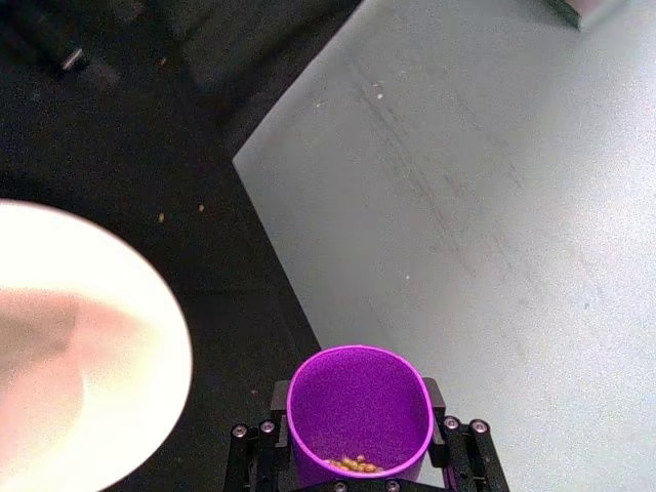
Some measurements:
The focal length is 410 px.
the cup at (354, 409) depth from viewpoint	16cm
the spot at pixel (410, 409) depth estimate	15cm
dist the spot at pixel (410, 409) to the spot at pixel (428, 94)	67cm
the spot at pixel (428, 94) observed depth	72cm
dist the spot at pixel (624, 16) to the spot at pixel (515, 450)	65cm
